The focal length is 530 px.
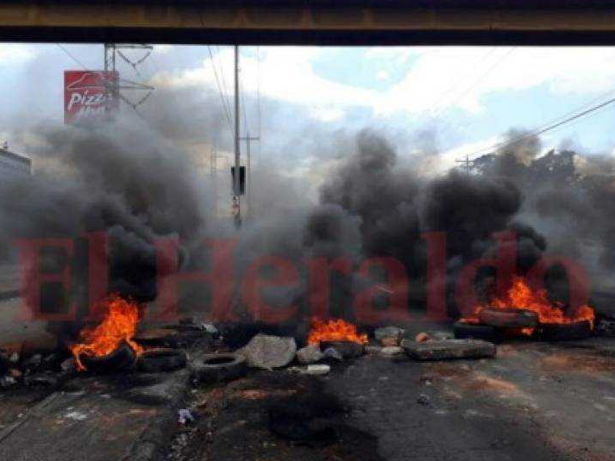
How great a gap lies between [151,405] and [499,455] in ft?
16.7

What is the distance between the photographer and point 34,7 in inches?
402

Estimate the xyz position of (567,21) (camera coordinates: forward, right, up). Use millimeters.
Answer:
(10803, 5346, 4317)

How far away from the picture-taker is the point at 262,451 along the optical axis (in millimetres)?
6693

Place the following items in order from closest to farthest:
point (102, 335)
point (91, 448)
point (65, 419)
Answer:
1. point (91, 448)
2. point (65, 419)
3. point (102, 335)

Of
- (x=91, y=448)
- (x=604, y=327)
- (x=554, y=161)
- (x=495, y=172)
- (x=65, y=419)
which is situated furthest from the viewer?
(x=554, y=161)

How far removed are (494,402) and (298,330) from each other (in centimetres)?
535

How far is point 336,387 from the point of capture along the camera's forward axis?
9.61 meters

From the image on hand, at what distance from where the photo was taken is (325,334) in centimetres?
1308

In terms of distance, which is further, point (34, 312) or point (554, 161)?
point (554, 161)

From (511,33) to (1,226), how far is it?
12.7 m

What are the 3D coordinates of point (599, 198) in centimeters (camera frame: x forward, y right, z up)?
(2240, 1236, 135)

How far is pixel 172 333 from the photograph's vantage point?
14.5m

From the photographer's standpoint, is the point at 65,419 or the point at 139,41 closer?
the point at 65,419

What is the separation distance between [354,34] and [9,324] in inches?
531

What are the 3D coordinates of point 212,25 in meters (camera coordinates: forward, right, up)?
(10.48, -1.91, 4.12)

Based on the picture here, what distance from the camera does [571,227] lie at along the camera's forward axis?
24199 millimetres

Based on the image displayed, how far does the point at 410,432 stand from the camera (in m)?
7.33

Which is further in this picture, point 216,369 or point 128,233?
point 128,233

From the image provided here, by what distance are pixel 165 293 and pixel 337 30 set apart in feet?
42.3

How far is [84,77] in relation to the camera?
125 feet

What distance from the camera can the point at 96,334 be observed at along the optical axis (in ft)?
39.2

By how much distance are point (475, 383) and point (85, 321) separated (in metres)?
8.65
